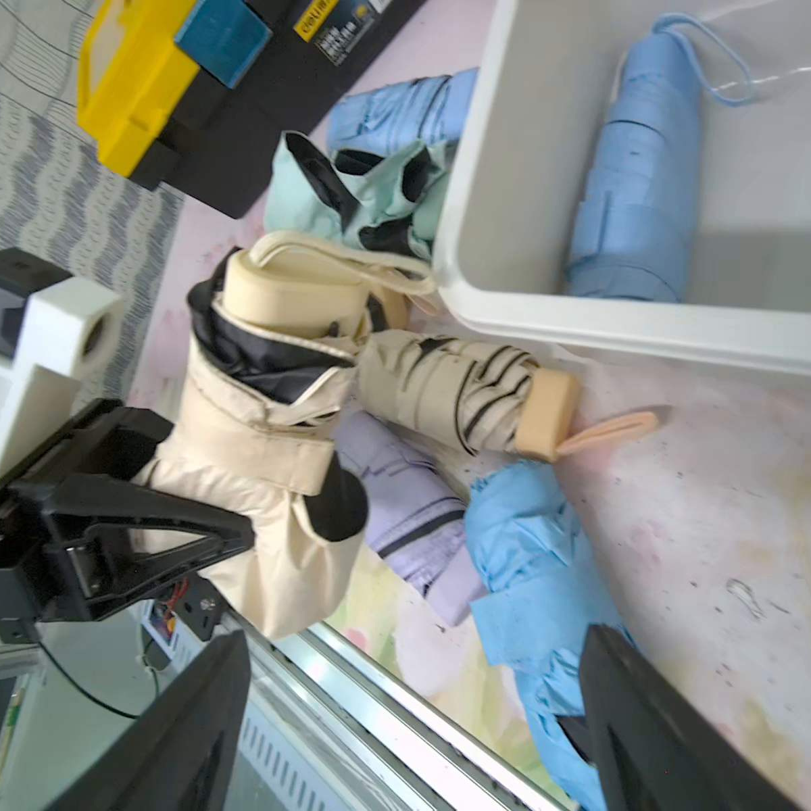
How far do I shift left or right to line up with the storage box at (680, 334)? A rough figure will do. Use a full sentence. The arm's lateral step to align the jaws with the storage box at (680, 334) is 77 millimetres right.
Before grasping, in my camera's picture, do I need to go up or down to point straight at the storage box at (680, 334)? Use a full sentence. In the wrist camera frame, the gripper points at the storage box at (680, 334) by going up.
How much more forward travel do the fingers need to be level with the storage box at (680, 334)? A rough figure will do. Use a full sentence. Looking down the gripper's axis, the fingertips are behind the storage box at (680, 334) by 63 millimetres.
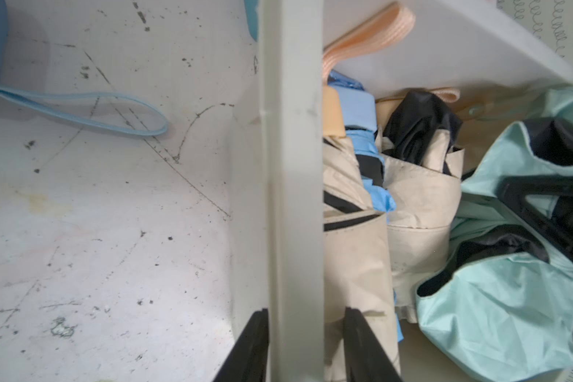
How far do I shift left or right to line up with the mint-green umbrella at (499, 314)? A rough figure will do. Use a full sentence. The arm's lateral step to align the jaws with the mint-green umbrella at (499, 314) is 127 millimetres right.
How much more forward travel do the fingers need to be level with the mint-green umbrella at (499, 314)? A rough figure will do. Use a full sentence. Looking down the gripper's axis, the fingertips are behind the mint-green umbrella at (499, 314) by 46 millimetres.
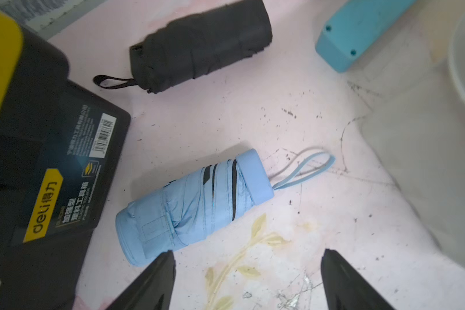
How far do I shift left or right to line up with the toolbox at (35, 164)? A rough figure will do. Use a full sentence. The arm's lateral step to align the jaws with the toolbox at (35, 164) is 150 millimetres left.
How much more forward travel do the fingers need to be level with the toolbox at (35, 164)? A rough figure will do. Use a full sentence. Looking down the gripper's axis, the fingertips are behind the toolbox at (35, 164) by 56 millimetres.
